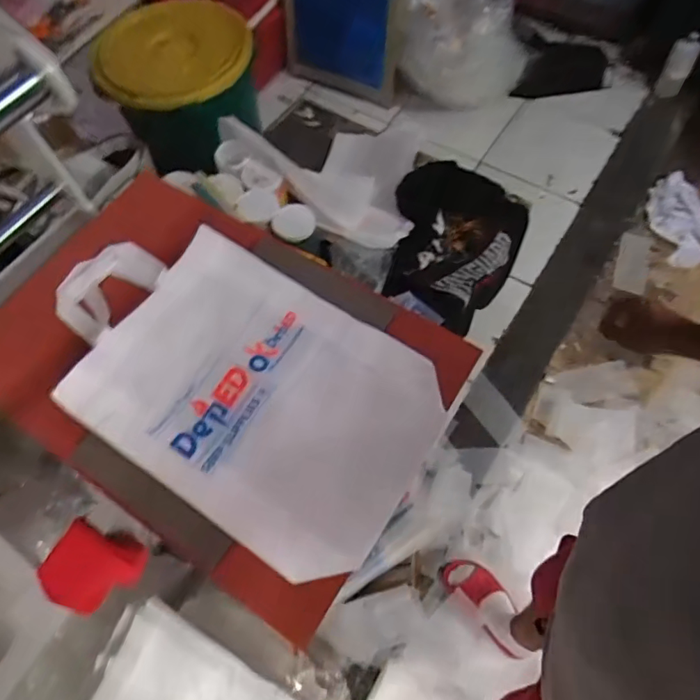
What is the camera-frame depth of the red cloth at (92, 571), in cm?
65.6
